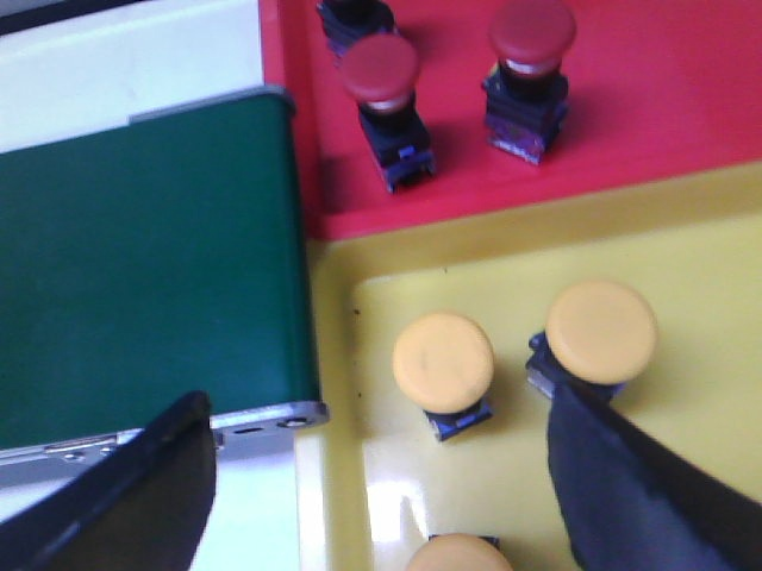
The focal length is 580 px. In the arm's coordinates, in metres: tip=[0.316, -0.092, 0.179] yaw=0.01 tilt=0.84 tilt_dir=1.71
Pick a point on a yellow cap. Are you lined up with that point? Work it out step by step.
Yellow cap: at (443, 359)
Going straight down, the gripper lands at: (444, 508)
Error right in the image ≈ 0.007 m
Error up in the image ≈ 0.043 m
Image right, in the arm's axes = (cos(yaw), sin(yaw)) = (cos(0.01), sin(0.01)) = (1.000, 0.010)
Image up, in the arm's axes = (-sin(yaw), cos(yaw)) = (-0.010, 1.000)
Move = error right × image right + error up × image up = 0.007 × (1.000, 0.010) + 0.043 × (-0.010, 1.000) = (0.007, 0.043) m
Goal = tip + move = (0.316, -0.092) + (0.007, 0.043) = (0.323, -0.049) m
Distance to move = √(0.007² + 0.043²) = 0.044 m
Lined up (within 0.02 m)? 0.044 ≥ 0.02, so no
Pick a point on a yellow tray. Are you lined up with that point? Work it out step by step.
Yellow tray: at (382, 487)
Going straight down, the gripper lands at: (444, 508)
Error right in the image ≈ -0.028 m
Error up in the image ≈ 0.009 m
Image right, in the arm's axes = (cos(yaw), sin(yaw)) = (cos(0.01), sin(0.01)) = (1.000, 0.010)
Image up, in the arm's axes = (-sin(yaw), cos(yaw)) = (-0.010, 1.000)
Move = error right × image right + error up × image up = -0.028 × (1.000, 0.010) + 0.009 × (-0.010, 1.000) = (-0.028, 0.009) m
Goal = tip + move = (0.316, -0.092) + (-0.028, 0.009) = (0.288, -0.083) m
Distance to move = √((-0.028)² + 0.009²) = 0.029 m
Lined up (within 0.02 m)? 0.029 ≥ 0.02, so no
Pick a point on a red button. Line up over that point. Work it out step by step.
Red button: at (379, 66)
Going straight down, the gripper lands at: (444, 508)
Error right in the image ≈ -0.012 m
Error up in the image ≈ 0.179 m
Image right, in the arm's axes = (cos(yaw), sin(yaw)) = (cos(0.01), sin(0.01)) = (1.000, 0.010)
Image up, in the arm's axes = (-sin(yaw), cos(yaw)) = (-0.010, 1.000)
Move = error right × image right + error up × image up = -0.012 × (1.000, 0.010) + 0.179 × (-0.010, 1.000) = (-0.014, 0.179) m
Goal = tip + move = (0.316, -0.092) + (-0.014, 0.179) = (0.302, 0.087) m
Distance to move = √((-0.014)² + 0.179²) = 0.180 m
Lined up to begin with (within 0.02 m)? 0.180 ≥ 0.02, so no
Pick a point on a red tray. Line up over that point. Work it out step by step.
Red tray: at (664, 74)
Going straight down, the gripper lands at: (444, 508)
Error right in the image ≈ 0.139 m
Error up in the image ≈ 0.223 m
Image right, in the arm's axes = (cos(yaw), sin(yaw)) = (cos(0.01), sin(0.01)) = (1.000, 0.010)
Image up, in the arm's axes = (-sin(yaw), cos(yaw)) = (-0.010, 1.000)
Move = error right × image right + error up × image up = 0.139 × (1.000, 0.010) + 0.223 × (-0.010, 1.000) = (0.137, 0.224) m
Goal = tip + move = (0.316, -0.092) + (0.137, 0.224) = (0.453, 0.132) m
Distance to move = √(0.137² + 0.224²) = 0.263 m
Lined up to begin with (within 0.02 m)? 0.263 ≥ 0.02, so no
